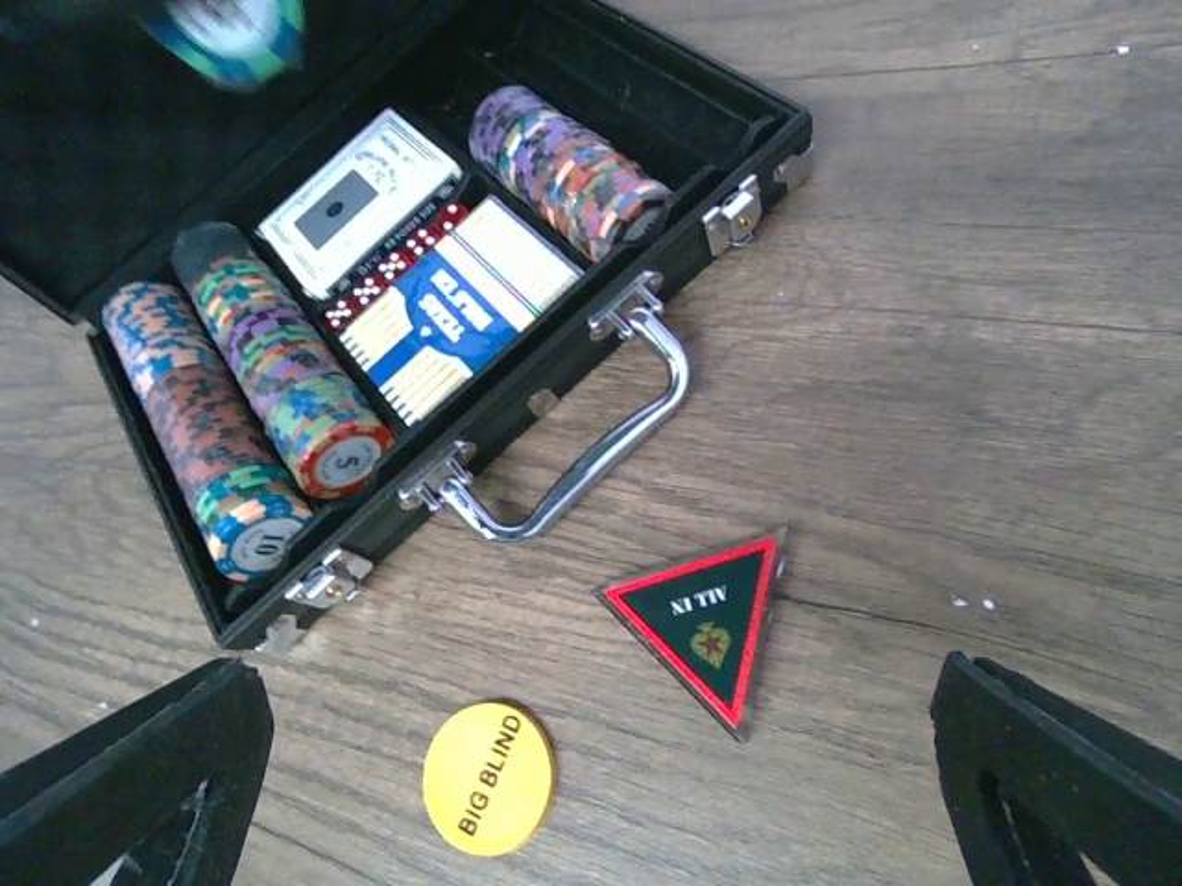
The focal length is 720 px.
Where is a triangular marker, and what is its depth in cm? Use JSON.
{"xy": [699, 613], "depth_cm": 23.4}
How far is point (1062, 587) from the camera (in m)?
0.212
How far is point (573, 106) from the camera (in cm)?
34.9
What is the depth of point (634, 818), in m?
0.225
